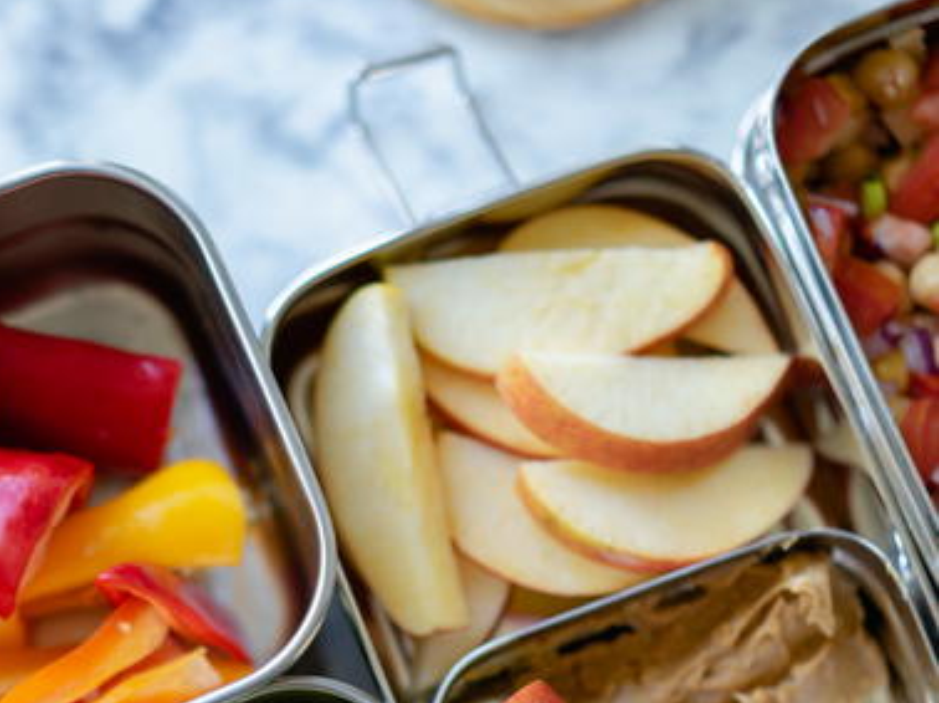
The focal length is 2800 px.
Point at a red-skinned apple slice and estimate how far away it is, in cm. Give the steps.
Position in the image: (383, 463)
Edges: (351, 294), (421, 634)
Size in the image = √((421 − 351)² + (634 − 294)²) = 347 px
Actual size ≈ 6.6 cm
Distance from the camera = focal length × actual size / size in the image = 2800 × 6.6 / 347 = 53.3 cm
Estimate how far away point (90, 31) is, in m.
0.56
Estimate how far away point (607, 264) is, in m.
0.54
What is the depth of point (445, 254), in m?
0.55
